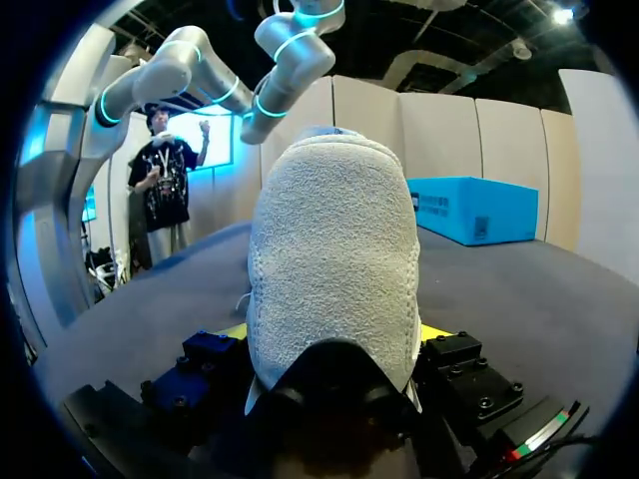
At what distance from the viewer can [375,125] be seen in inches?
62.51

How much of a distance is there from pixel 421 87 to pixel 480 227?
555.6 cm

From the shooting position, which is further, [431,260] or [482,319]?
[431,260]

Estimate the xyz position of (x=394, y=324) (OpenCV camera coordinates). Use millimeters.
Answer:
(22, 28, 69)

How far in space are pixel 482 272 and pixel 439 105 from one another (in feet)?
6.686

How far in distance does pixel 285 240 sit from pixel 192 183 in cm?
212.8

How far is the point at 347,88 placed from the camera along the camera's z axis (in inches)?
55.26

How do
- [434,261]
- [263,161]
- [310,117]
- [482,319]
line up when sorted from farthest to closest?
[263,161], [310,117], [434,261], [482,319]

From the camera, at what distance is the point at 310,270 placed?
0.071m

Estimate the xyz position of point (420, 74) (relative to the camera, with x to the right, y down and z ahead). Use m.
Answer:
(2.146, -4.211, 3.539)

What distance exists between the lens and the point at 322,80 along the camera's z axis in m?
1.365

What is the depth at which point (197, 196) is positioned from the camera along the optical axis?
166.6 cm

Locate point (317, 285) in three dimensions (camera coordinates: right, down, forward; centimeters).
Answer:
(-0.6, 1.4, 7.0)

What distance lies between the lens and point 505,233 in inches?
14.53

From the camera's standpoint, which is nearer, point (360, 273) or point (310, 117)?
point (360, 273)

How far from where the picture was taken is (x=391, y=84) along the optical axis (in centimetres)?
400.0

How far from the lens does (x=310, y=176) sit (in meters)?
0.075

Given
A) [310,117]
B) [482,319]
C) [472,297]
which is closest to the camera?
[482,319]

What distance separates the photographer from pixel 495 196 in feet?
1.123

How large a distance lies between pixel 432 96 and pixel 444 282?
83.59 inches

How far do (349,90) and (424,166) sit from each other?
3.161 ft

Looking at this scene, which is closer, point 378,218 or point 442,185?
point 378,218

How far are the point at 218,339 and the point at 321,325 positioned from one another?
50mm
